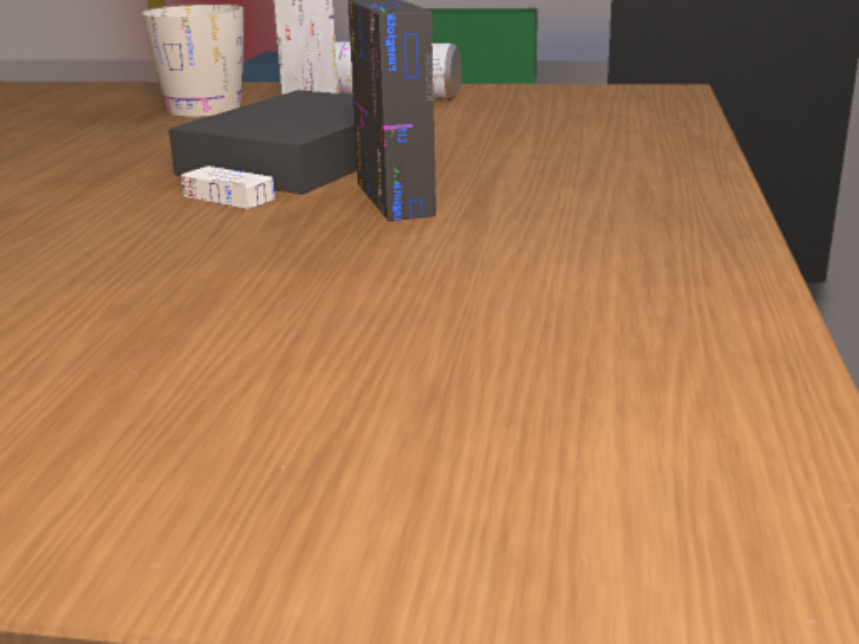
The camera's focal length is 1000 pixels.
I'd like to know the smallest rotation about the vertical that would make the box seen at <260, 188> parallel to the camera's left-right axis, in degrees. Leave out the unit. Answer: 33
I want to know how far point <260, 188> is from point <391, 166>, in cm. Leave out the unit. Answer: 10.2
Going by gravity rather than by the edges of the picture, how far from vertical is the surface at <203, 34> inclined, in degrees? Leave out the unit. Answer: 5
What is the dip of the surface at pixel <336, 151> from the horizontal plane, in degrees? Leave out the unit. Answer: 90
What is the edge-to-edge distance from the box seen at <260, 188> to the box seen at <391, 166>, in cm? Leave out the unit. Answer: 6.1
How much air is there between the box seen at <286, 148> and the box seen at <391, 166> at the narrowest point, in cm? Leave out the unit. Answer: 2.1
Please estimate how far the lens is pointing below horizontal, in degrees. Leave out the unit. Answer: 24
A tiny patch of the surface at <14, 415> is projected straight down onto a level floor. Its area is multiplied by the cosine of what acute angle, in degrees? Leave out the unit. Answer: 0
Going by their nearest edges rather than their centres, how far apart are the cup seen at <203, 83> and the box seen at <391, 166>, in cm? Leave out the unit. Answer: 28.2
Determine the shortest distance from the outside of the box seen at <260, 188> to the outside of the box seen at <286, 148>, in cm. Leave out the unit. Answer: 1.4
